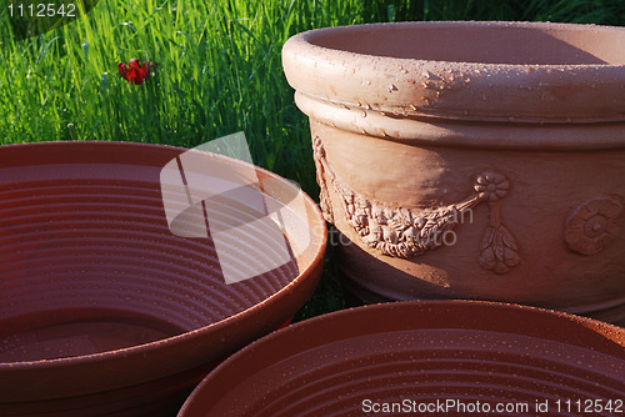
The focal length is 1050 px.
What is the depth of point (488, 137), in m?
1.25
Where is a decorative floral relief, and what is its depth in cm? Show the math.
Location: (423, 221)
Edge pixels: (320, 199), (513, 239)
Apparent span = √((513 - 320)² + (239 - 199)²) = 197 px
Physical span ≈ 25.4 cm
Depth = focal length × physical span / apparent span = 1050 × 25.4 / 197 = 135.4 cm
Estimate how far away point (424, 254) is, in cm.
137.9
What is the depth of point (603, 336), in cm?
126.4
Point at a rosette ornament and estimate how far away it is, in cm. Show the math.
Location: (496, 229)
Edge pixels: (490, 171), (500, 272)
Apparent span = √((500 - 490)² + (272 - 171)²) = 101 px
Physical span ≈ 12.8 cm
Depth = focal length × physical span / apparent span = 1050 × 12.8 / 101 = 133.1 cm
